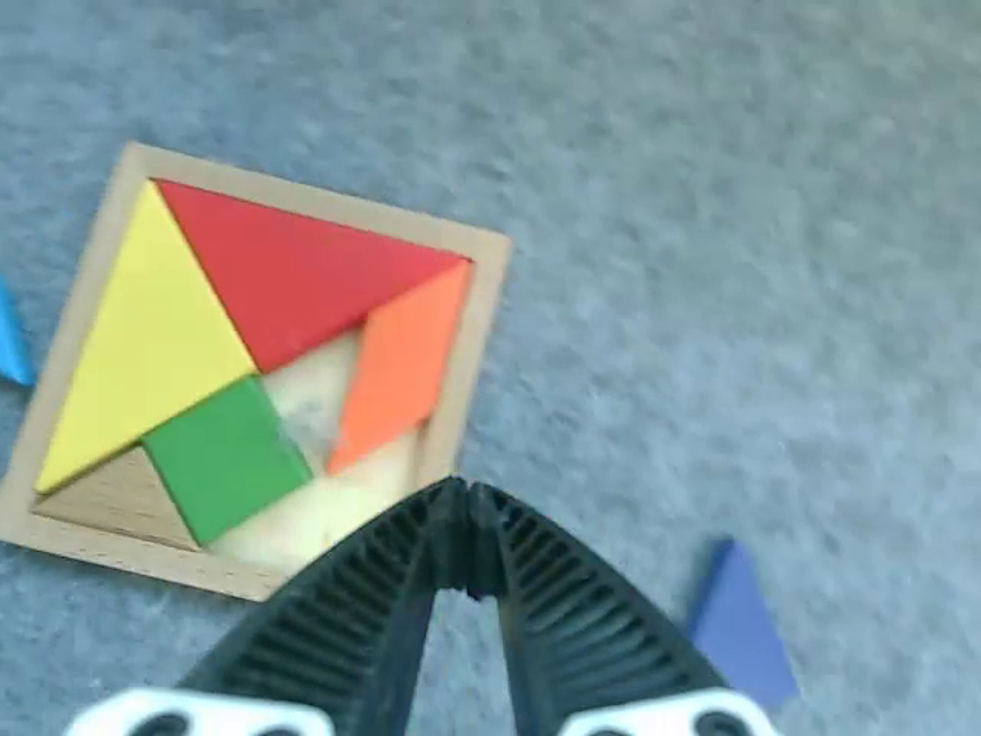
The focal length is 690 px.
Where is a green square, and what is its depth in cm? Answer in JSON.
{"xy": [226, 460], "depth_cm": 19.6}
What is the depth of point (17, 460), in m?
0.194
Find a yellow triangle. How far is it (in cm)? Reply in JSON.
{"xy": [161, 348], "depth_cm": 20.0}
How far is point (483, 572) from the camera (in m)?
0.112
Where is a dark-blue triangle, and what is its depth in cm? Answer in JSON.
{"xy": [730, 624], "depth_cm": 20.0}
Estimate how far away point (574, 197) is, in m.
0.225
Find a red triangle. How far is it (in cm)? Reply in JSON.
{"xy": [298, 279], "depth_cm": 20.5}
